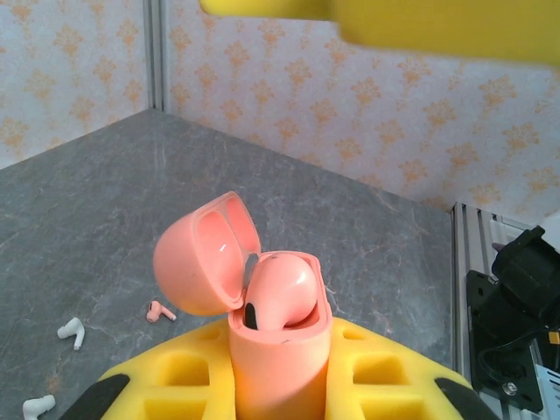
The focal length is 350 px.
**Question:** Do you think pixel (x=325, y=79) or pixel (x=207, y=388) is closer to the camera?
**Answer:** pixel (x=207, y=388)

**Question:** closer to camera: pixel (x=339, y=215) or the salmon-pink charging case located at (x=278, y=349)?
**Answer:** the salmon-pink charging case located at (x=278, y=349)

**Question:** Measure how far the salmon-pink charging case located at (x=278, y=349) and pixel (x=339, y=215) are from each other.
**Answer:** roughly 546 mm

**Question:** How far back from the lens is pixel (x=430, y=22)?
**Answer:** roughly 53 mm

